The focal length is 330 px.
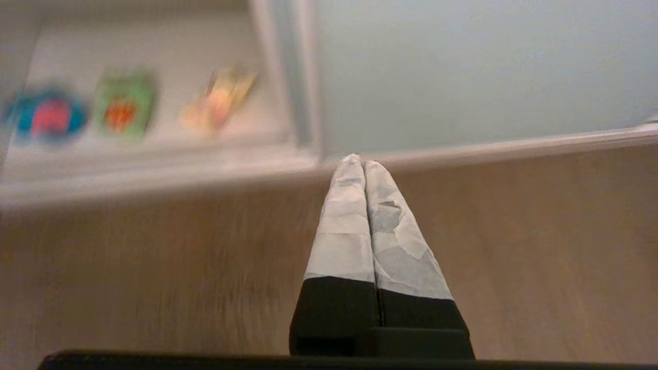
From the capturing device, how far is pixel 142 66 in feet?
3.119

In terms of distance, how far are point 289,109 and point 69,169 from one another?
657mm

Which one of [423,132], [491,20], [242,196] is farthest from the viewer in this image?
[242,196]

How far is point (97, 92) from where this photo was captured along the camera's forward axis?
35.92 inches

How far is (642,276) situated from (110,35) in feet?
5.416

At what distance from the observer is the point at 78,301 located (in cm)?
80.1

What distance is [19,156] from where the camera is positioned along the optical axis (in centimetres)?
84.6

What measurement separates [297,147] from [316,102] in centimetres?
29.6

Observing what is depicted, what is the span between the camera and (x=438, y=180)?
933mm

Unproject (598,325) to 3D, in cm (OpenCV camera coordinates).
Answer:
(65.4, 33.9, 80.0)

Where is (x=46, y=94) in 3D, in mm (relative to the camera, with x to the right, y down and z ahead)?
(-733, -238, 833)

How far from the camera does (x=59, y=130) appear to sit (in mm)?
812

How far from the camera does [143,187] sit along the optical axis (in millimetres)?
843

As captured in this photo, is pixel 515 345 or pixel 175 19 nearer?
pixel 515 345

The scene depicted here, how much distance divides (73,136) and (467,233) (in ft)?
3.525

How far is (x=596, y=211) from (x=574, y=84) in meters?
0.452

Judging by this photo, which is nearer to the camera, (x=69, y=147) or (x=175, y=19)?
(x=69, y=147)

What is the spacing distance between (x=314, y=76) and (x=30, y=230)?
0.892 metres

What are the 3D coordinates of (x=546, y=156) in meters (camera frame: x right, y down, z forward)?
(0.639, -0.091, 0.970)

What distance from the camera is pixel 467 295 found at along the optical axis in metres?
0.829

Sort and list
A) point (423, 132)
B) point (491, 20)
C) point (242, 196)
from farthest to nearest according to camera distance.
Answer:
point (242, 196) > point (423, 132) > point (491, 20)

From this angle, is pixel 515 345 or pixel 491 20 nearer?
pixel 491 20

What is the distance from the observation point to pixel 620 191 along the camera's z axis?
0.942 m
